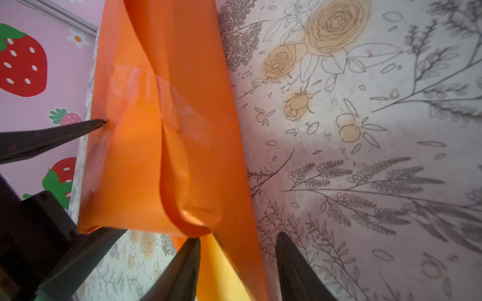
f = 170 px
By how much should the gripper move forward to bring its tips level with the wrapping paper at 355,77, in m? Roughly is fine. Reply in plain English. -> The axial distance from the jaws to the wrapping paper at 355,77 is 0.05m.
right of the claw: the wrapping paper at 355,77? Write 1 for yes and 0 for no. -> 1
